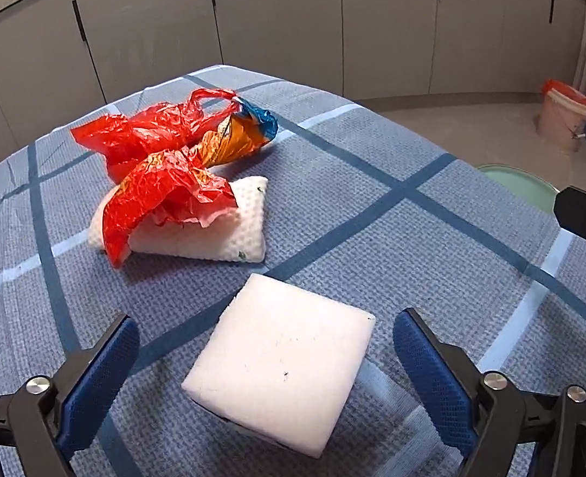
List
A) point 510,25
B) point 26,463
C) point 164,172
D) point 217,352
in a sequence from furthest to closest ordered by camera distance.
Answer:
1. point 510,25
2. point 164,172
3. point 217,352
4. point 26,463

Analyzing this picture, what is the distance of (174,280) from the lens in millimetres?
166

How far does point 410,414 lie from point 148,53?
1.127 meters

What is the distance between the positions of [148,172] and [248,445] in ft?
0.405

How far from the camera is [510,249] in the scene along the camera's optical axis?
6.48 inches

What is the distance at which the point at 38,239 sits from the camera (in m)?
0.185

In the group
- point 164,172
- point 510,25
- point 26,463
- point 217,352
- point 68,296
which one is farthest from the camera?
point 510,25

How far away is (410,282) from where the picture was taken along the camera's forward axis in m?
0.160

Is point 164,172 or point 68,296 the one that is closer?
point 164,172

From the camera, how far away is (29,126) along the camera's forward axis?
0.890 meters

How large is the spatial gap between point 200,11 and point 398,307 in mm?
1047

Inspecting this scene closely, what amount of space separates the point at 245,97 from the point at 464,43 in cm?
129.3

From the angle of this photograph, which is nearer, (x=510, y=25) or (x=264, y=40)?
(x=264, y=40)

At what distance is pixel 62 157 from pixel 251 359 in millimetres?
277

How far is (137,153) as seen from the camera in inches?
7.66

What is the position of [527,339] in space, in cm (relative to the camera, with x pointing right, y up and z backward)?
(11.3, -4.9, -12.7)

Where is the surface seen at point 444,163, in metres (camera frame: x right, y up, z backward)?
(0.111, 0.053, -0.222)

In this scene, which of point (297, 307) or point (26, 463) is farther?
point (297, 307)

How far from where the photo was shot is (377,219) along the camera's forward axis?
0.191m

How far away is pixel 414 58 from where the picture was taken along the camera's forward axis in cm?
112.0

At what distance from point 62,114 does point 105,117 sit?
106.9cm

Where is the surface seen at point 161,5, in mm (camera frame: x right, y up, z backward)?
(-386, 708, -778)

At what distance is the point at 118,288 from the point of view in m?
0.161
